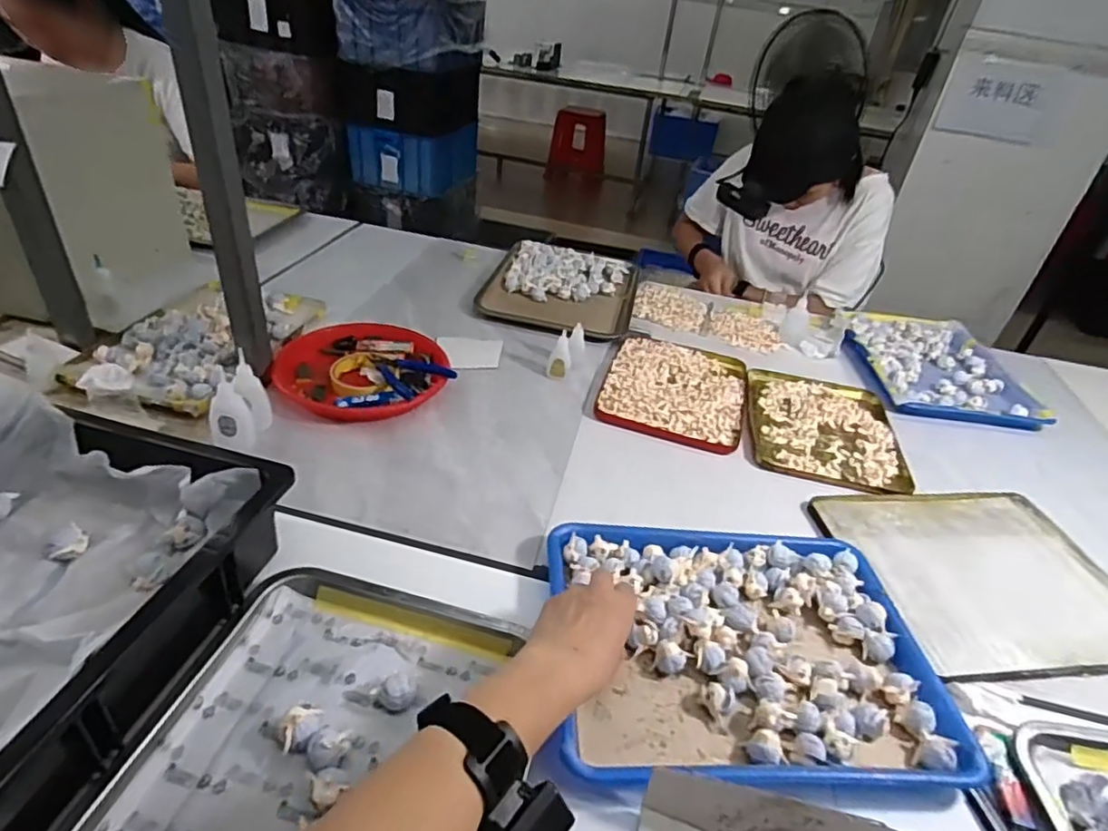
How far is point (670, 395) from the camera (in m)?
0.905
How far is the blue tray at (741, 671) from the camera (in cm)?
53.8
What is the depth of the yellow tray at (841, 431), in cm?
87.1
